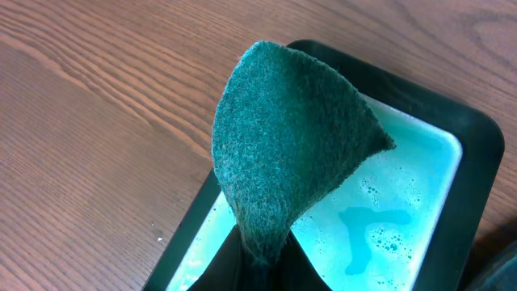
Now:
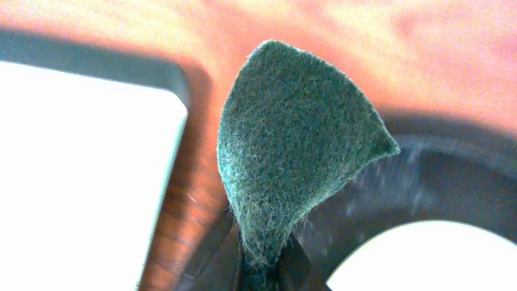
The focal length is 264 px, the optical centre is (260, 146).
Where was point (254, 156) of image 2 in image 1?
moved
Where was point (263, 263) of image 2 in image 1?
moved
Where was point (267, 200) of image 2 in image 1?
moved
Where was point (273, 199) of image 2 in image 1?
moved
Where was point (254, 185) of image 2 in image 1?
moved
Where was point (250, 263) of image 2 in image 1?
moved
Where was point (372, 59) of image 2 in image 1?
out of view
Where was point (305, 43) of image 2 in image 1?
out of view
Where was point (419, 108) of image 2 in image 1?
out of view
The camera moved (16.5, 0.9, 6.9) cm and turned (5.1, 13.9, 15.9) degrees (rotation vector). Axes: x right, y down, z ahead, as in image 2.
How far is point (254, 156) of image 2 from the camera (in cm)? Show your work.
In image 1: it moved, so can't triangulate
Depth ~ 9.2 cm
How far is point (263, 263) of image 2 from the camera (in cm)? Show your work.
In image 1: it moved, so can't triangulate
Depth ~ 8.0 cm
